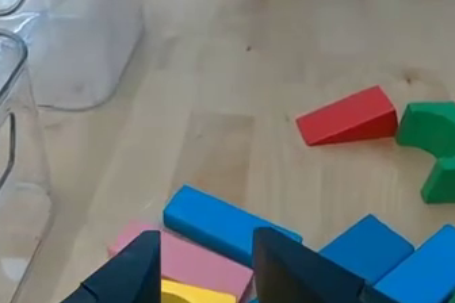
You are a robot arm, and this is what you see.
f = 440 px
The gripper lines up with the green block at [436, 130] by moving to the right.
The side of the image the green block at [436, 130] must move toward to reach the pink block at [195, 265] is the left.
